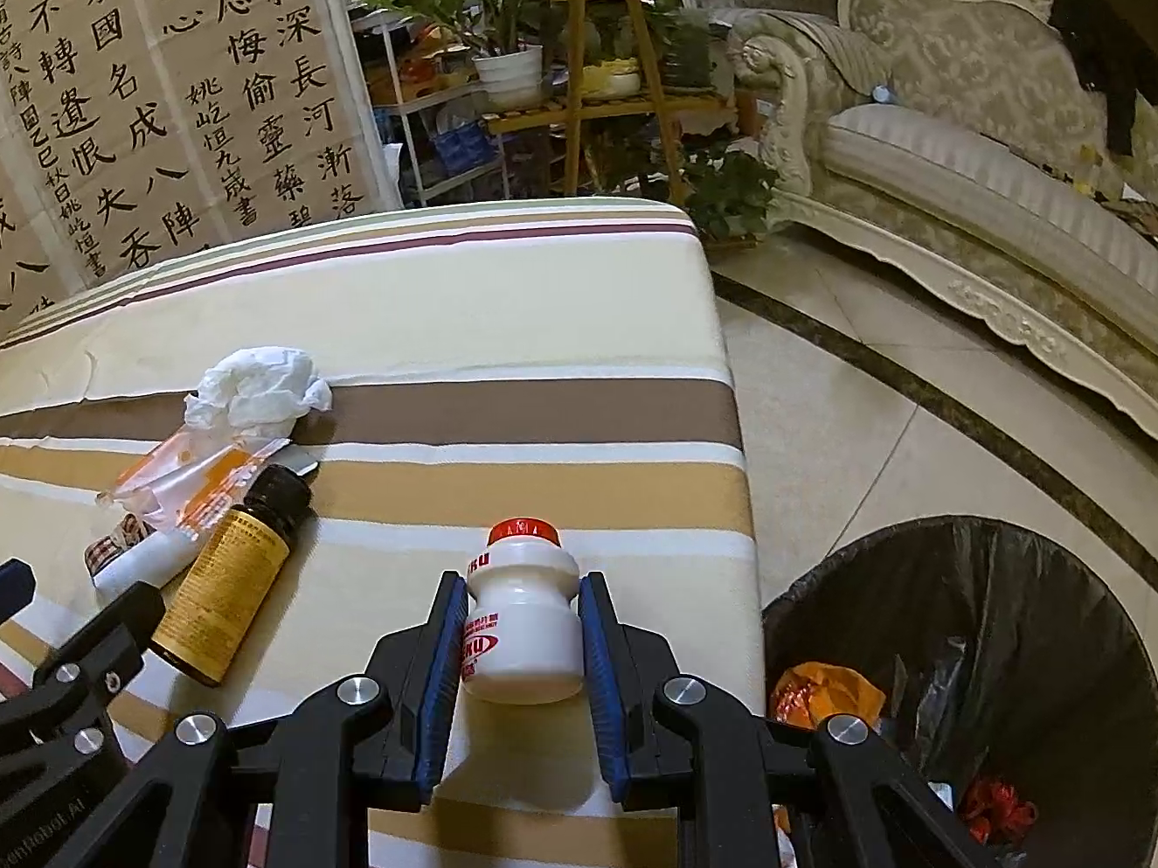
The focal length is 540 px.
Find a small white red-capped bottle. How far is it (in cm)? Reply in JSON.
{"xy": [523, 609], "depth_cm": 10.4}
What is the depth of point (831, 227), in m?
1.190
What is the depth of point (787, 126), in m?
1.108
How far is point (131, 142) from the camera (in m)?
0.594
